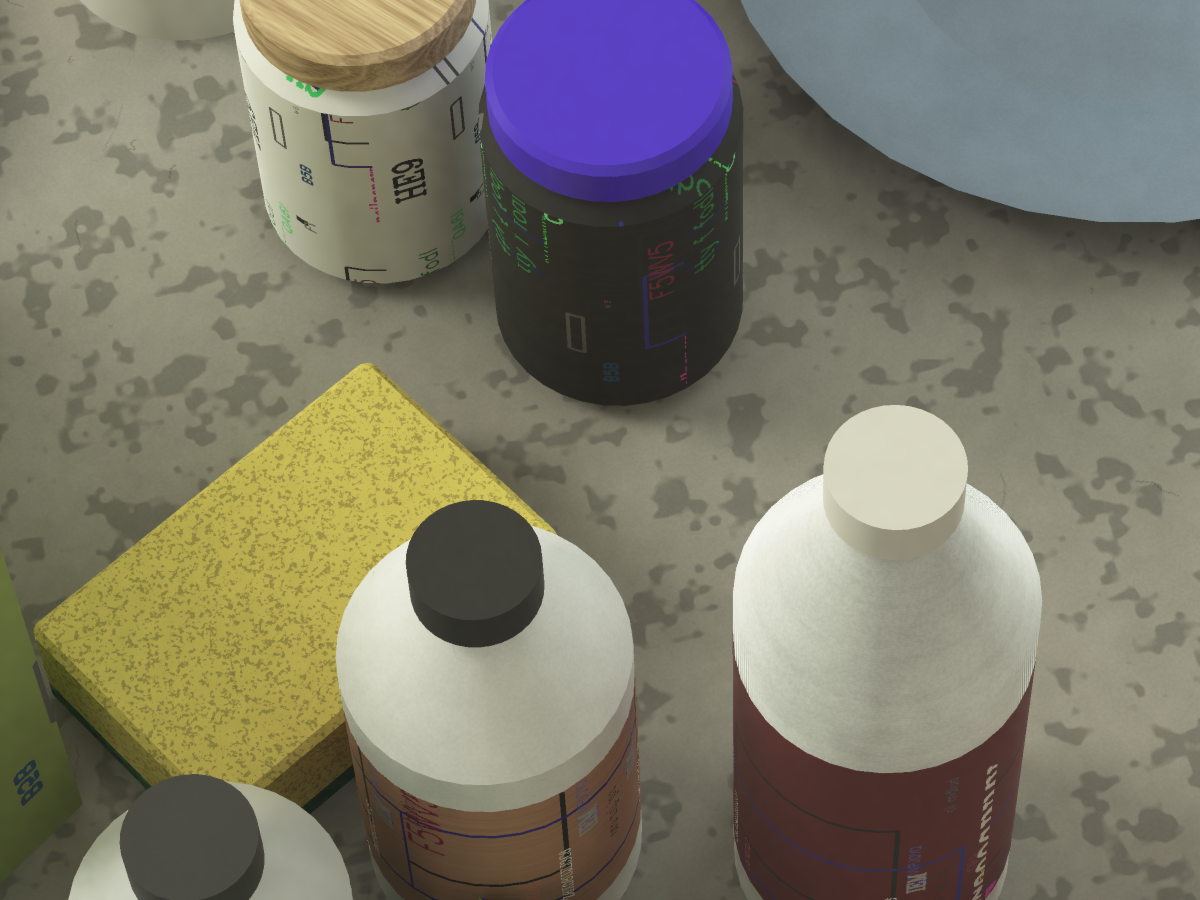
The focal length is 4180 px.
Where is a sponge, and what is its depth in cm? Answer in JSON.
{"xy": [258, 597], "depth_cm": 103.6}
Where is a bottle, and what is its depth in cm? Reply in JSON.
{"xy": [492, 714], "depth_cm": 93.0}
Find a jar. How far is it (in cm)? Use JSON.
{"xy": [614, 194], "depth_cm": 101.1}
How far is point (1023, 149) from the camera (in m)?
1.122
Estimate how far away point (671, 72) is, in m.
1.016
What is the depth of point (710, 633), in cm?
106.6
